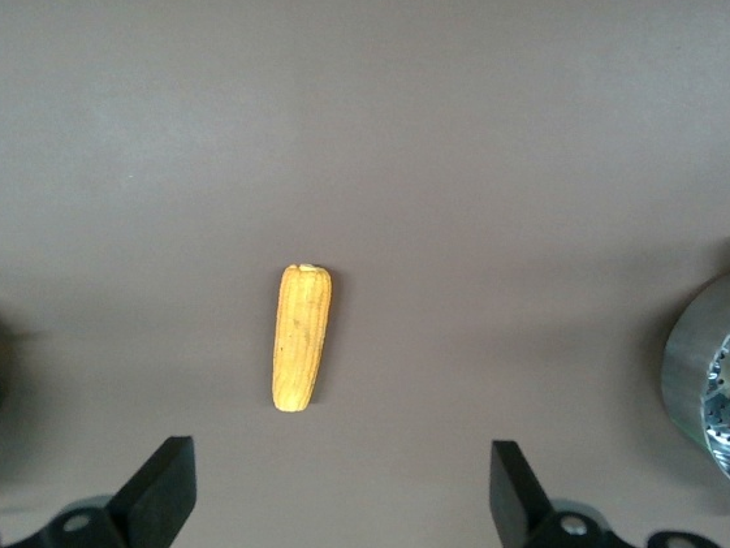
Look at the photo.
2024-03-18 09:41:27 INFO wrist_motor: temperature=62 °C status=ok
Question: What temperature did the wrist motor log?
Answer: The wrist motor logged a temperature of 62 °C.

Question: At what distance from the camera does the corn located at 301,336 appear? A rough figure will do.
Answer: 50 cm

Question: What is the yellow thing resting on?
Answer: The yellow corn is resting on a plain grey surface.

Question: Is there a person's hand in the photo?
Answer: No, there isn't a hand in the photo.

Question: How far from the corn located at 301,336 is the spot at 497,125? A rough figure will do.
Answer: 29 cm

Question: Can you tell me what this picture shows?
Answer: A yellow ear of corn lies on a plain grey surface, with two black gripper fingers at the bottom and part of a shiny, round metallic object at the right edge.

